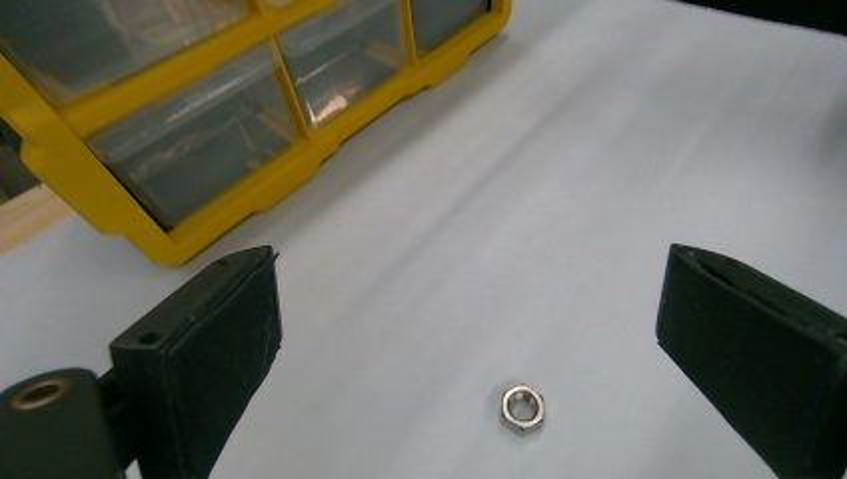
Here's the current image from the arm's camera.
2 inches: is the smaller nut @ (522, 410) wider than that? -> no
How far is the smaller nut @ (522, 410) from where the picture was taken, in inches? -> Roughly 8.8 inches from the viewpoint.
